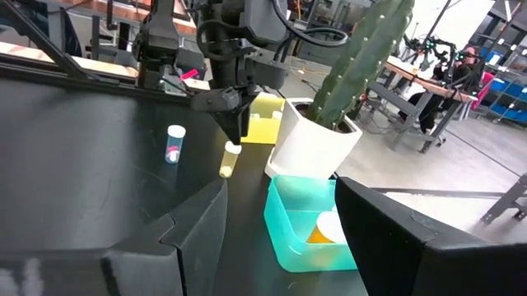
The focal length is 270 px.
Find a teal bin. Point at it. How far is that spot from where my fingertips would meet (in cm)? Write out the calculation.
Where the fingertips would meet: at (287, 192), depth ≈ 10.9 cm
Teal bin: at (300, 197), depth ≈ 42.9 cm
Ahead = object depth − fingertip depth = 42.9 − 10.9 = 32.0 cm
Right of the fingertips ≈ 5.2 cm
Down from the fingertips ≈ 6.4 cm
Distance = √(ahead² + right² + down²) = √(32.0² + 5.2² + 6.4²) = 33.0 cm
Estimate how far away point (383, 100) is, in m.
3.551
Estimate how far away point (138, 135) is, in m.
0.481
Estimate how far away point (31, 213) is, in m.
0.299
